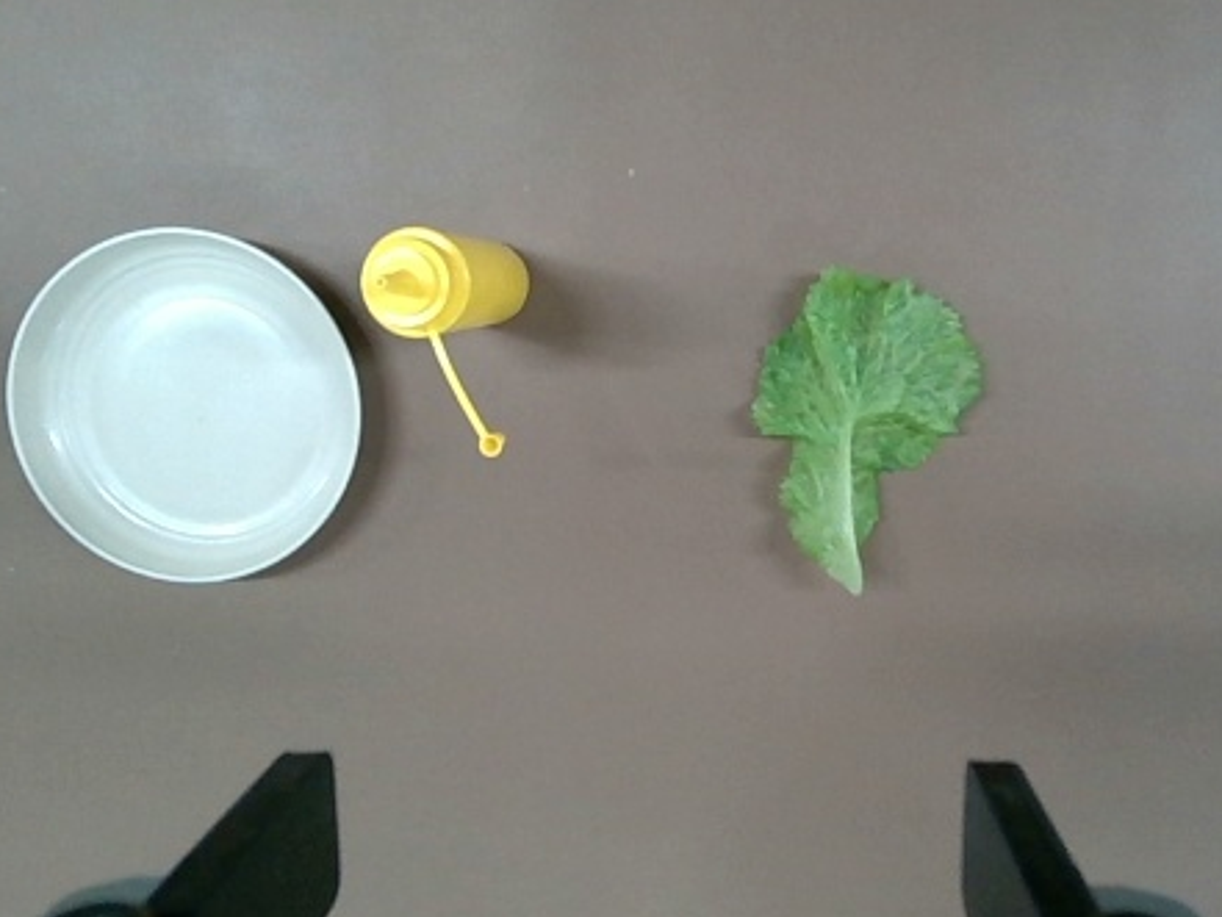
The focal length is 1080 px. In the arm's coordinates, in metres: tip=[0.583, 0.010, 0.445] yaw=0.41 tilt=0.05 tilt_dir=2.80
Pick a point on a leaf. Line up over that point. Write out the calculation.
Leaf: pixel (874, 375)
Going straight down, the gripper lands at: (730, 433)
Error right in the image: about 0.079 m
Error up in the image: about 0.034 m
Image right, in the arm's axes = (cos(yaw), sin(yaw)) = (cos(0.41), sin(0.41)) = (0.917, 0.399)
Image up, in the arm's axes = (-sin(yaw), cos(yaw)) = (-0.399, 0.917)
Move = error right * image right + error up * image up = 0.079 * (0.917, 0.399) + 0.034 * (-0.399, 0.917) = (0.059, 0.063) m
New position = tip + move = (0.583, 0.010) + (0.059, 0.063) = (0.642, 0.073) m
Distance to move = sqrt(0.059^2 + 0.063^2) = 0.086 m
Lined up already (within 0.02 m)? 0.086 >= 0.02, so no
